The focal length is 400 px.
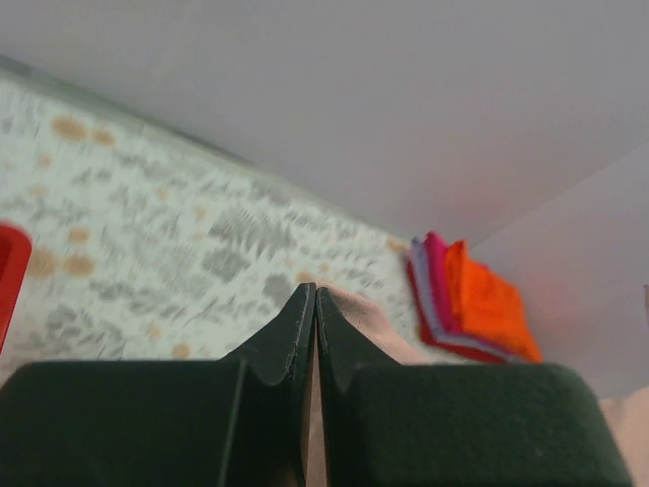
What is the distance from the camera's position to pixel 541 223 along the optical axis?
0.906 m

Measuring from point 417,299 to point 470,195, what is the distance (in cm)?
26.2

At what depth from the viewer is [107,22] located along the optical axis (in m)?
0.498

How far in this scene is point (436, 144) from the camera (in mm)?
732

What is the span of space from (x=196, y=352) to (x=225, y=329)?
0.050 metres

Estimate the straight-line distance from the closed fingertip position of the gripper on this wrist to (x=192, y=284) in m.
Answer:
0.381

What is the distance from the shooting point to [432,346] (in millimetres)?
743

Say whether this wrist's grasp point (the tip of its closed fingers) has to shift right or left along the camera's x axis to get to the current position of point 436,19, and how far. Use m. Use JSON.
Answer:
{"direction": "right", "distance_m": 0.167}

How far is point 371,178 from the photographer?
0.784m

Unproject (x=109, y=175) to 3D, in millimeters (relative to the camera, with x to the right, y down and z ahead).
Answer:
(-265, -92, 505)

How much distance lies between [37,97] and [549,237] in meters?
0.972

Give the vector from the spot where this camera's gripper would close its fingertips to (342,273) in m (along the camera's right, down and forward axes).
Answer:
(0.046, 0.028, 0.546)

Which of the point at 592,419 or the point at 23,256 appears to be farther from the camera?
the point at 23,256

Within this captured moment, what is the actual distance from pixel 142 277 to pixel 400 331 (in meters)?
0.446

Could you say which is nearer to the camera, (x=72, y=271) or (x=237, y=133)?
(x=72, y=271)

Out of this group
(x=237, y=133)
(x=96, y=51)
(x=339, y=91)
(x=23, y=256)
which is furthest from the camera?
(x=237, y=133)

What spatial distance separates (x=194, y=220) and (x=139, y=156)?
11.8cm

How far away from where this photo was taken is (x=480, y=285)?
78.1 cm

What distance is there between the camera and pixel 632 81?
2.187ft

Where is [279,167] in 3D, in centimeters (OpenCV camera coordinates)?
(-6.9, -14.7, 73.6)

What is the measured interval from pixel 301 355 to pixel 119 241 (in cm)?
44.6

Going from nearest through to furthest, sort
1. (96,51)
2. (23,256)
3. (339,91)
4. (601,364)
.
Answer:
(23,256) < (96,51) < (339,91) < (601,364)

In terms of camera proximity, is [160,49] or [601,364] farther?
[601,364]

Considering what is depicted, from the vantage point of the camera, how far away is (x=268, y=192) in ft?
2.253

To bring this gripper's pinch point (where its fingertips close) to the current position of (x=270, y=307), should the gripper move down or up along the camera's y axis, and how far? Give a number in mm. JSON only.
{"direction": "down", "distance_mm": 66}

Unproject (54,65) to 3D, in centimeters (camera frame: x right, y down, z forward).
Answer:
(-35.5, -24.6, 53.2)

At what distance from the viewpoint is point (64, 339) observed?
1.234ft
